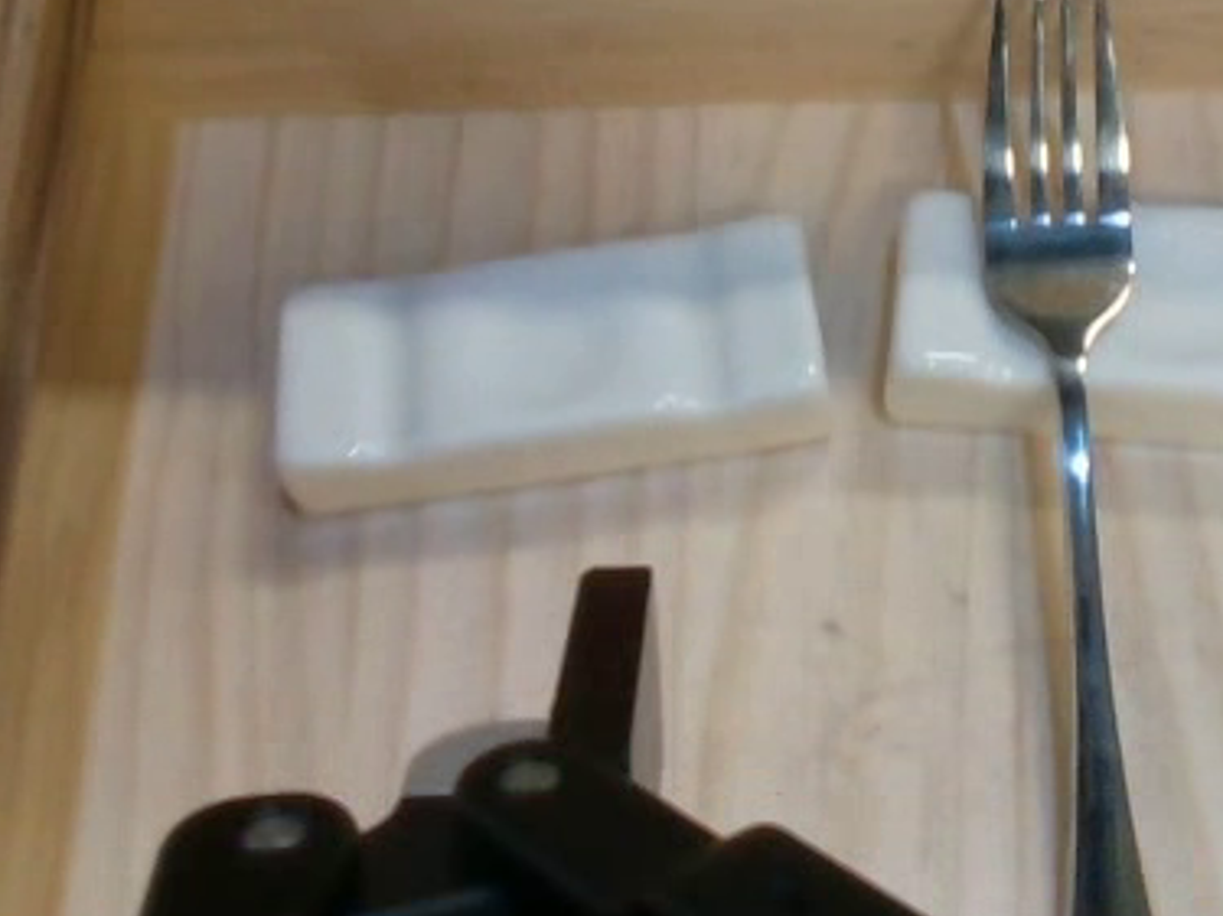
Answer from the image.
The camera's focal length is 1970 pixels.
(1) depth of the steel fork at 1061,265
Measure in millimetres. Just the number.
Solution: 359
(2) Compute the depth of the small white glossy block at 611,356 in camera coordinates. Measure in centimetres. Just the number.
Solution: 36.9
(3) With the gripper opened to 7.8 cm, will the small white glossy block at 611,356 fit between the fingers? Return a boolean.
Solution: true
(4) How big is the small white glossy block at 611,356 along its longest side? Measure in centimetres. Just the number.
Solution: 10.3
